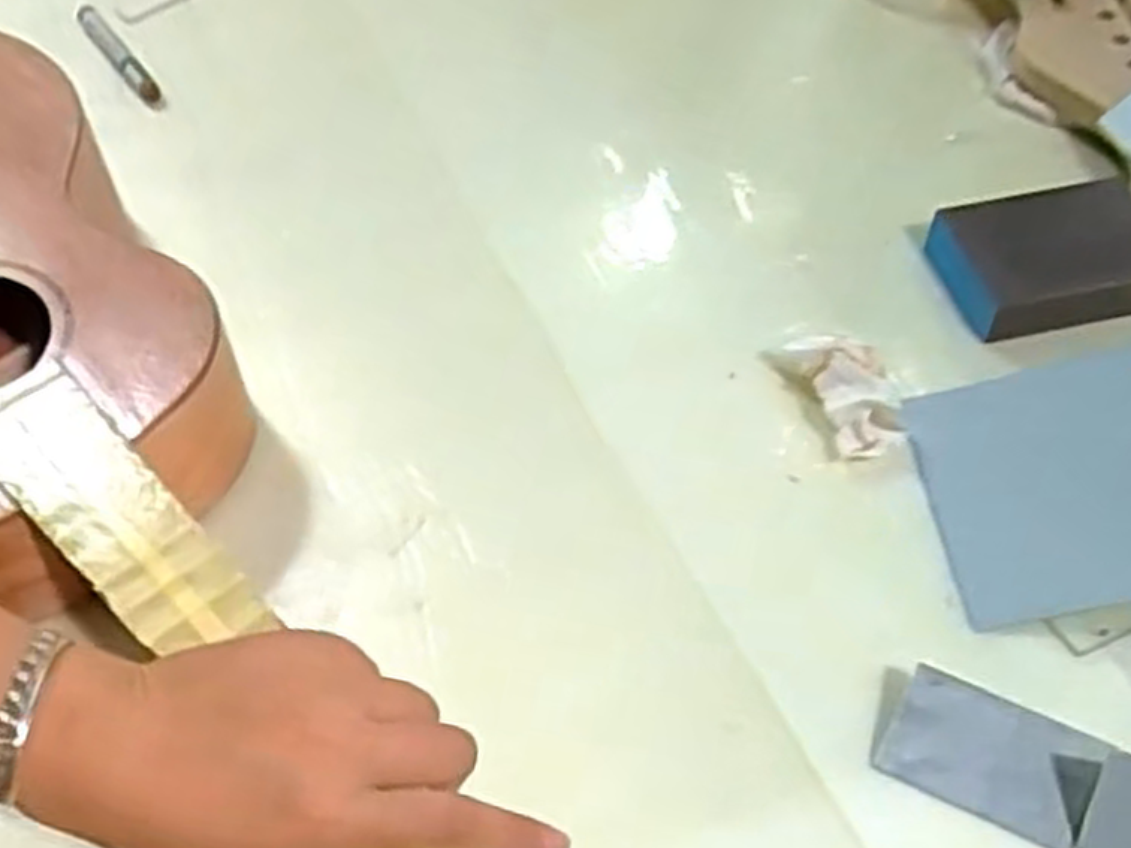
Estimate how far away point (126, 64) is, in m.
0.660
